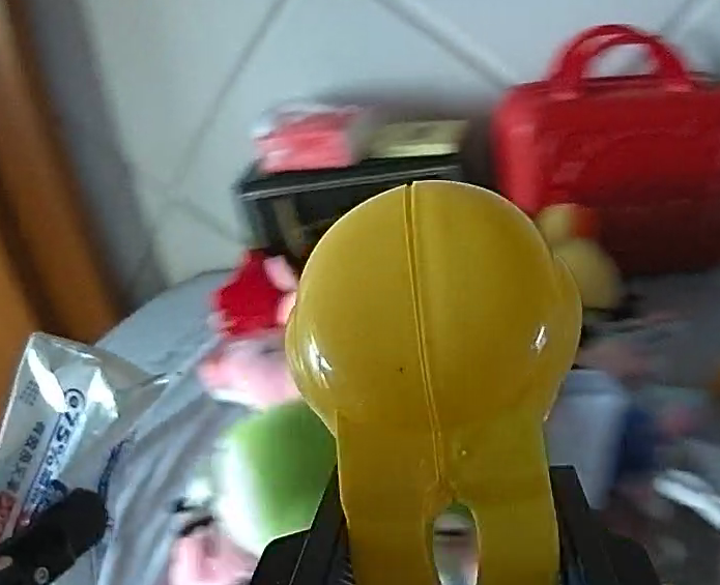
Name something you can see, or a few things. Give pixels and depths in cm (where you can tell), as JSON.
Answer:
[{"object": "green plush", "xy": [270, 469]}, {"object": "red handbag", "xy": [618, 169], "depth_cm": 62.1}, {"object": "yellow duck-shaped plastic tongs toy", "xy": [433, 323], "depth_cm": 10.5}]

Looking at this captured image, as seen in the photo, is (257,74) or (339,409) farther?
(257,74)

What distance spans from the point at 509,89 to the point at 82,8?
578mm

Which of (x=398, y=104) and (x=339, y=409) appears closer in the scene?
(x=339, y=409)

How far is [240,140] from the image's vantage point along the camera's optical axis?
82.0 cm

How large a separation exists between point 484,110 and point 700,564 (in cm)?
57.7

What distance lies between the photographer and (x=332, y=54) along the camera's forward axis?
746mm

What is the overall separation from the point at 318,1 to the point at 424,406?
28.23 inches

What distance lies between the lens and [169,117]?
32.00 inches

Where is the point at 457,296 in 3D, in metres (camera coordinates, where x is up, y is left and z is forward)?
(-0.001, -0.016, 0.106)

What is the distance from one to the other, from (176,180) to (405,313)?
815 mm

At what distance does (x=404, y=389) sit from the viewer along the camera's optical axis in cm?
10.4

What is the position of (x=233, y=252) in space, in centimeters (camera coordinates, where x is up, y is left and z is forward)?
(5.8, 18.3, 90.8)

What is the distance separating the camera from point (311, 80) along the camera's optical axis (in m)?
0.77

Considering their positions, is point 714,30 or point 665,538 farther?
point 714,30

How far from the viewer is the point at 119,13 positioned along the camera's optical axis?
0.74m

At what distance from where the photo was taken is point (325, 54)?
29.42 inches

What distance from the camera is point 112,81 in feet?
2.60
